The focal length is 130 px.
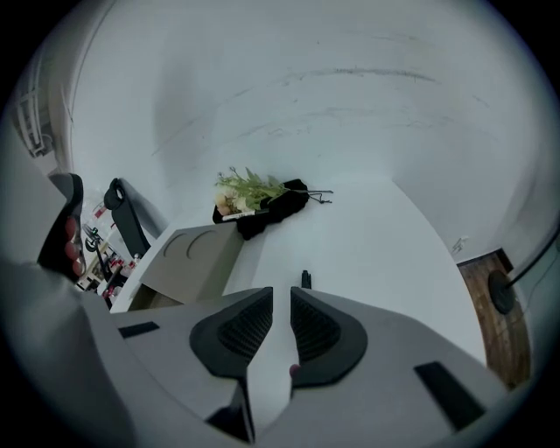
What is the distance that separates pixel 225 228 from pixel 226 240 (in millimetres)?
38

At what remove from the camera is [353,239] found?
0.227 metres

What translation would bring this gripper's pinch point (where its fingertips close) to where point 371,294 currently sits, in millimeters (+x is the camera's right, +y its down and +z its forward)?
(133, 47, 43)

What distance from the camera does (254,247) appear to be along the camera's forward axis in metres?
0.279

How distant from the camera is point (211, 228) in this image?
0.288 m

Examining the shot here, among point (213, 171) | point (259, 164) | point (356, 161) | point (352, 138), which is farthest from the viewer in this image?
point (213, 171)

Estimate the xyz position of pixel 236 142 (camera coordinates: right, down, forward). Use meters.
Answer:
(-0.134, -0.243, 0.350)

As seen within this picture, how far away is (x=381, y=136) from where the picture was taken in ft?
0.871

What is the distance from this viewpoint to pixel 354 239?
0.744 feet

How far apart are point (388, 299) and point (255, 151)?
451 mm

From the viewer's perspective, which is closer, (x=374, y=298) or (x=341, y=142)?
(x=374, y=298)

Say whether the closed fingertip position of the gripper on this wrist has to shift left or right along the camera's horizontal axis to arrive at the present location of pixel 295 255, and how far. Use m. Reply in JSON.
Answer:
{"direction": "right", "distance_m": 0.033}

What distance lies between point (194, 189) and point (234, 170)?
272 millimetres

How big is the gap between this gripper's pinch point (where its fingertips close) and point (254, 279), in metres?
0.129

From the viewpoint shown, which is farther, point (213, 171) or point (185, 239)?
point (213, 171)

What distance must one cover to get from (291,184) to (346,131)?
0.700ft

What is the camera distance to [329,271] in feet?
0.642

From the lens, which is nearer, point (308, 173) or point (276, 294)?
point (276, 294)

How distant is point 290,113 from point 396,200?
34.8cm

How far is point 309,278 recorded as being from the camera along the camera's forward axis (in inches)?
7.59

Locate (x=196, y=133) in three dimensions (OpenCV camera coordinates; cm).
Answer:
(-27.8, -29.4, 34.0)

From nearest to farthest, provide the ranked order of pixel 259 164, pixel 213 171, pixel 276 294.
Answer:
pixel 276 294
pixel 259 164
pixel 213 171

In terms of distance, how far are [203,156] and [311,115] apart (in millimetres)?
368

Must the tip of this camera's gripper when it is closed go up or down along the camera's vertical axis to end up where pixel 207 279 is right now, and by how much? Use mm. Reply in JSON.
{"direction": "down", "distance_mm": 37}

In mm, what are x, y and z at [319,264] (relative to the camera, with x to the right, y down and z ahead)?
(64, 70, 210)

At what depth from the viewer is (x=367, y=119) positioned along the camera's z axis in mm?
248

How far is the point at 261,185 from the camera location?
37.0cm
